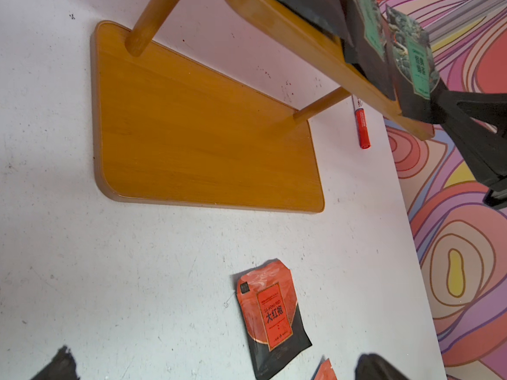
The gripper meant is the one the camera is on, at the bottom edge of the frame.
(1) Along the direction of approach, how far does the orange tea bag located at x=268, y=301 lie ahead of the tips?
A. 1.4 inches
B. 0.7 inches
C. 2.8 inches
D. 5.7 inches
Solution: D
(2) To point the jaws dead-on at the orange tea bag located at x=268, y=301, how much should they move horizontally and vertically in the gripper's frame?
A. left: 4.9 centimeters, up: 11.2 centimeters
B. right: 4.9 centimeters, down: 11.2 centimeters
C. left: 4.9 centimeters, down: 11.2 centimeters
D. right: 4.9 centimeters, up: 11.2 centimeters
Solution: B
